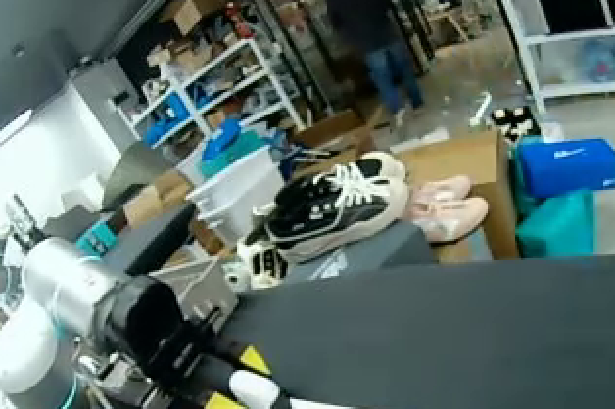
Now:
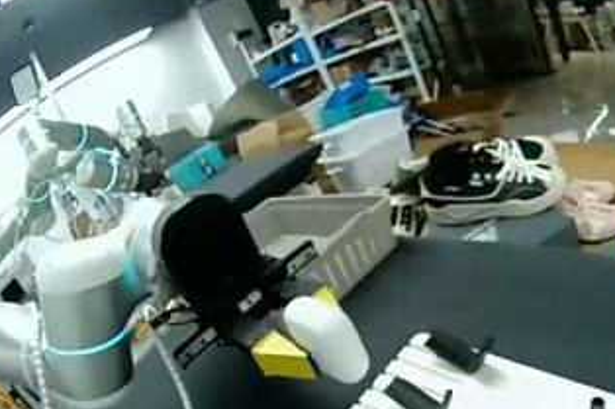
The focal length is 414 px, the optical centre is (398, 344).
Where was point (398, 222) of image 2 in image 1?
[262, 269]
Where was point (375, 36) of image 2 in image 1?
[243, 75]
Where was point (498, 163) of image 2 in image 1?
[336, 190]
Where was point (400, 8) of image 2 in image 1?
[262, 43]
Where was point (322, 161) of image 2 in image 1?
[202, 217]
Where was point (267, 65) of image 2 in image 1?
[147, 125]
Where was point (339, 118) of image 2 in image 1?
[217, 167]
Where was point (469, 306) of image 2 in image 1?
[289, 352]
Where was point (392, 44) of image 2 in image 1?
[260, 80]
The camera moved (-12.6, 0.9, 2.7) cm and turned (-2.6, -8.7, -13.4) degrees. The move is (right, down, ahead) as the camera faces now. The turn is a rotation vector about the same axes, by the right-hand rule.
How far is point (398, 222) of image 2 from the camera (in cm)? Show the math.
Match in image 1: (262, 269)
Lens distortion: too large to triangulate
Depth: about 95.8 cm
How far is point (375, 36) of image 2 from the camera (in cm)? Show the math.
Match in image 1: (243, 75)
Lens distortion: too large to triangulate
Depth: about 300.4 cm
